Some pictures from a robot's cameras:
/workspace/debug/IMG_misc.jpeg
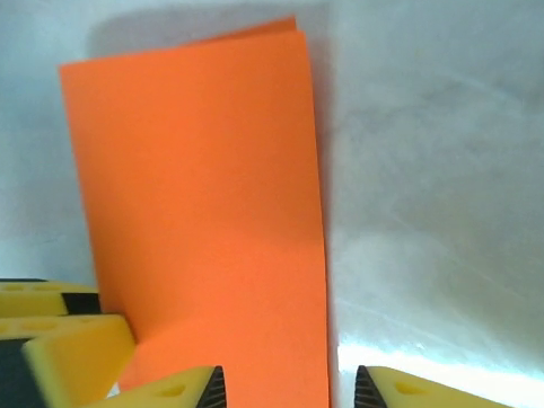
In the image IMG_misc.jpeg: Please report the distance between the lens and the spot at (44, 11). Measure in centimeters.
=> 17.1 cm.
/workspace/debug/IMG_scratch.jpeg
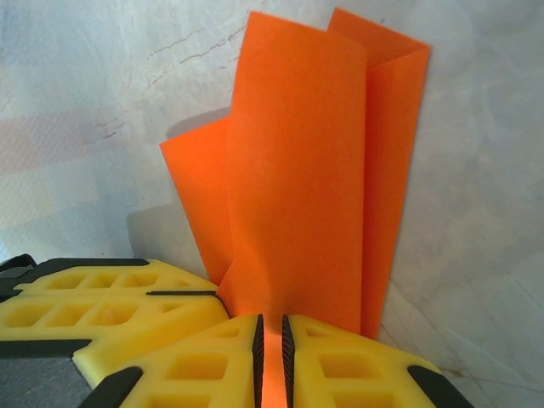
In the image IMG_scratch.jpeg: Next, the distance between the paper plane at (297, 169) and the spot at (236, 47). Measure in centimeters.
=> 3.2 cm.
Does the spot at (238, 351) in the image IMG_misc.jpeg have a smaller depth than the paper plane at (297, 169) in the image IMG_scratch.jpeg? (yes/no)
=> No.
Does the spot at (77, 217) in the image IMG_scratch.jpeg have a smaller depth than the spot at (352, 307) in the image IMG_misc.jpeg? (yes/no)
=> No.
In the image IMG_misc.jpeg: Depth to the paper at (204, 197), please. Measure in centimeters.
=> 13.4 cm.
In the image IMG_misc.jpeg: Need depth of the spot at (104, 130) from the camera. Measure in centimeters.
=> 14.5 cm.
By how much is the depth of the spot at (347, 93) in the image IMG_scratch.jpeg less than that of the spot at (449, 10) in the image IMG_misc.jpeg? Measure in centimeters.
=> 2.7 cm.
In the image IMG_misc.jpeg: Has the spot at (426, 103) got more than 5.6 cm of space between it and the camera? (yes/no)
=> Yes.
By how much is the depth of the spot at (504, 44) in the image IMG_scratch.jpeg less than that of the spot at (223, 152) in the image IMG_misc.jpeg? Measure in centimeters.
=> 7.9 cm.
